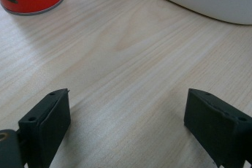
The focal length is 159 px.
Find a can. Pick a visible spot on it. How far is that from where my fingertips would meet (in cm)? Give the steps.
Where the fingertips would meet: at (128, 97), depth ≈ 11.4 cm
Can: at (30, 6), depth ≈ 15.0 cm
Ahead = object depth − fingertip depth = 15.0 − 11.4 = 3.6 cm
Right of the fingertips ≈ -9.0 cm
Down from the fingertips ≈ -8.5 cm
Total distance = √(ahead² + right² + down²) = √(3.6² + (-9.0)² + (-8.5)²) = 12.9 cm
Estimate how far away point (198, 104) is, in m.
0.08
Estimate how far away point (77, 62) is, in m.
0.13
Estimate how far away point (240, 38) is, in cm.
14.5
